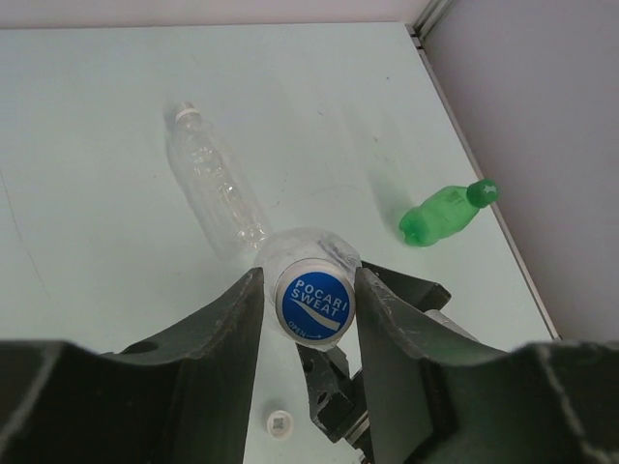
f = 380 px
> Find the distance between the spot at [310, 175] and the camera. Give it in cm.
about 55.4 centimeters
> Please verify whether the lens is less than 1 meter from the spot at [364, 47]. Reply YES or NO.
YES
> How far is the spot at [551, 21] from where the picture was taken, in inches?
about 22.2 inches
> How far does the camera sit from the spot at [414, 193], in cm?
about 60.6 centimeters
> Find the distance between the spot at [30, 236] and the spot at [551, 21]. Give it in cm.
about 76.2 centimeters
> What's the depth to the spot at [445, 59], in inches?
about 29.6 inches
